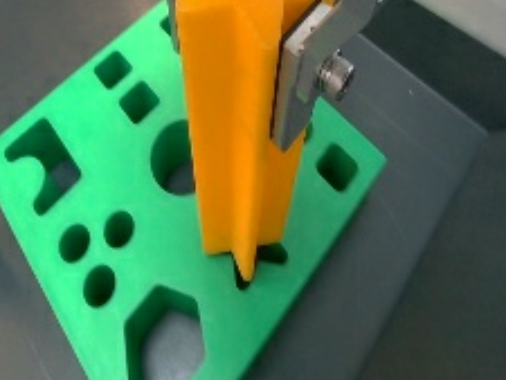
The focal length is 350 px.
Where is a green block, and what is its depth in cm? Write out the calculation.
Position in the image: (102, 275)
Edge pixels: (12, 126), (286, 312)
Apparent size = √((286 − 12)² + (312 − 126)²) = 331 px
Real size ≈ 24.3 cm
Depth = focal length × real size ÷ apparent size = 350 × 24.3 ÷ 331 = 25.7 cm
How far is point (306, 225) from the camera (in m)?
0.250
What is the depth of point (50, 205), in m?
0.280
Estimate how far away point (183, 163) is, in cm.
32.6
